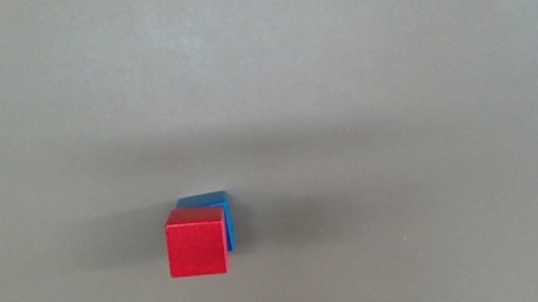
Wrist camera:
How wide is the red block, so I know how far to open the claw? Reply in plain English.

Approximately 2 inches.

